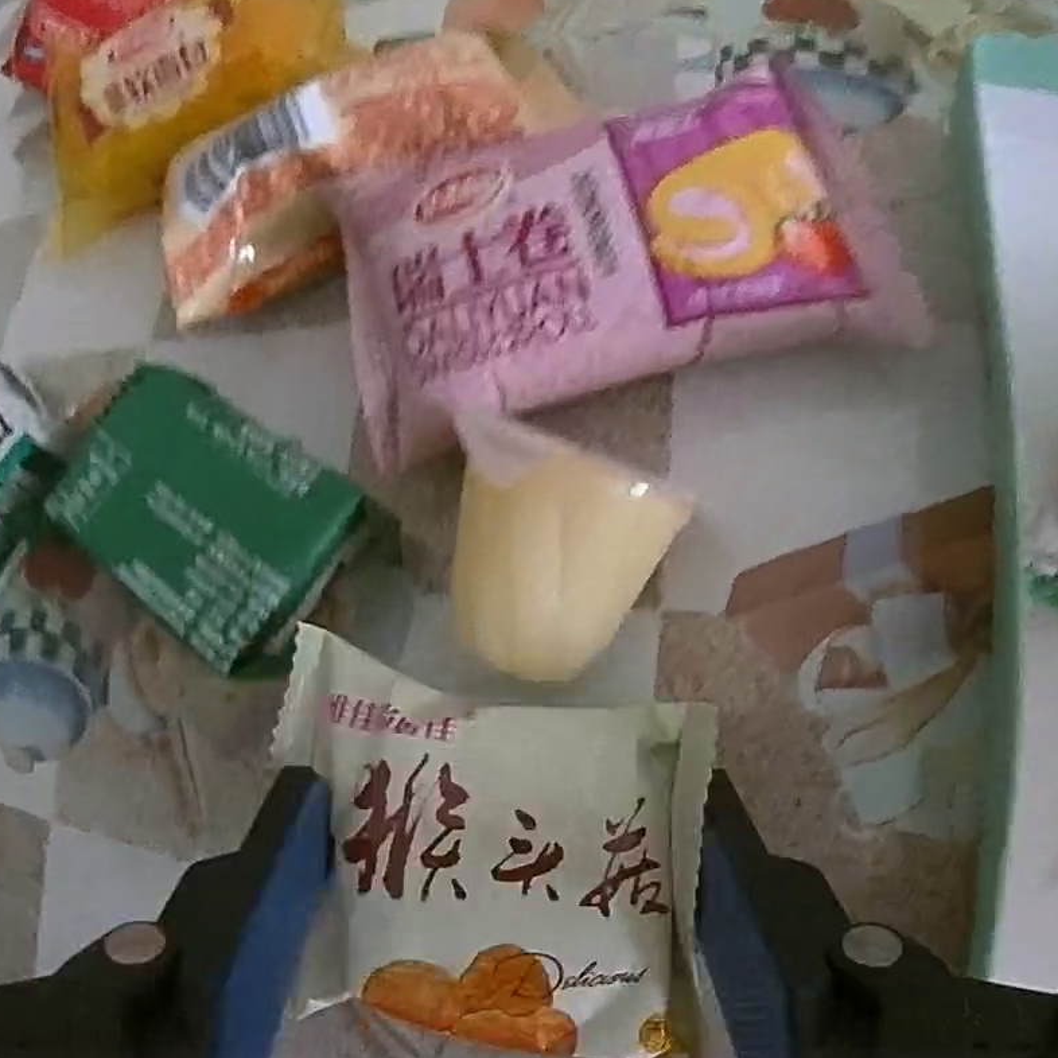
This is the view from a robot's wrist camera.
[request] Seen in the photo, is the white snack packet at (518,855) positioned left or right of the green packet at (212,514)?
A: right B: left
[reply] A
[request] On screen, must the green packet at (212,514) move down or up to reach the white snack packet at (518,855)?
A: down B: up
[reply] A
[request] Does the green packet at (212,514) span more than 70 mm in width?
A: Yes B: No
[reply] B
